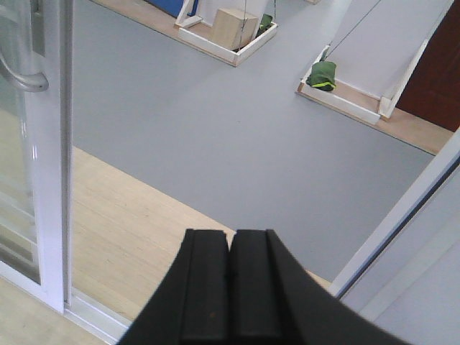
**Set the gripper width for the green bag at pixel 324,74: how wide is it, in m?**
I'd estimate 0.191 meters.

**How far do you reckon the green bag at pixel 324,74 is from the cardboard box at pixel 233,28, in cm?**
77.9 centimeters or so.

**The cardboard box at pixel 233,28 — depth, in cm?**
275.1 centimeters.

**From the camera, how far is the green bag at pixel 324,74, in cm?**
It's about 271.2 centimeters away.

